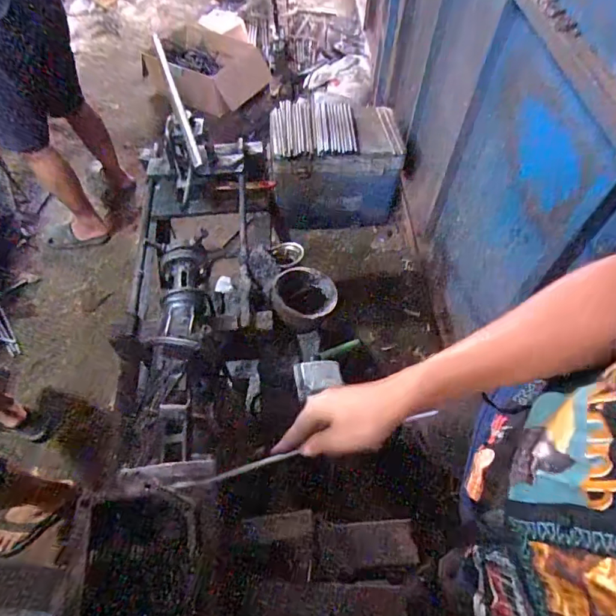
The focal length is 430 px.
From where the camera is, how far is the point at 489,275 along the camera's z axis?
1300 millimetres

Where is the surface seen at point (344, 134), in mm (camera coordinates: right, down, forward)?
(132, -630, 1577)

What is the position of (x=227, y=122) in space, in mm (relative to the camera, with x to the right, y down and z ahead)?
(-453, -1038, 2431)

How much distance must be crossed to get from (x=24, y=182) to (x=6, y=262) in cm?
35.8

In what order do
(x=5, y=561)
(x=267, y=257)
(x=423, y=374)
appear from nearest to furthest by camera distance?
(x=423, y=374), (x=267, y=257), (x=5, y=561)

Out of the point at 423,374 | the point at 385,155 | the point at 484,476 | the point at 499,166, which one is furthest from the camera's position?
the point at 385,155

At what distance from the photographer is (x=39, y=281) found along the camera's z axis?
177.5 centimetres

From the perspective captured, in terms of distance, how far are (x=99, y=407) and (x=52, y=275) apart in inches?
25.09

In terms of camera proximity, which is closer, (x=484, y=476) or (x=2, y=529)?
(x=484, y=476)

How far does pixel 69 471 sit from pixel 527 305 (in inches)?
59.02

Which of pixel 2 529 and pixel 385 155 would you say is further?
pixel 385 155

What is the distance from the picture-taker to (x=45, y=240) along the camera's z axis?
5.952ft

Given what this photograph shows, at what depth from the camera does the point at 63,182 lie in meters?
1.69

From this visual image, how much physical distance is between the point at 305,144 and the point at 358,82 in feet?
2.67

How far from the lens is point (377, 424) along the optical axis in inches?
15.88

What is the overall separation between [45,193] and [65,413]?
936 millimetres

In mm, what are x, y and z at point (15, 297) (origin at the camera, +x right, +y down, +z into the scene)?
(-1152, -41, 1707)

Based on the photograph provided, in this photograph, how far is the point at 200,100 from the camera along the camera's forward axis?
2.43 m

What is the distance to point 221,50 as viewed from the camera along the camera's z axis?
2.52 m

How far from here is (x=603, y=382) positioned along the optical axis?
0.29 m

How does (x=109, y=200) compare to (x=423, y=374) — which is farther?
(x=109, y=200)

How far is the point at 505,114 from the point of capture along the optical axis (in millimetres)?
979
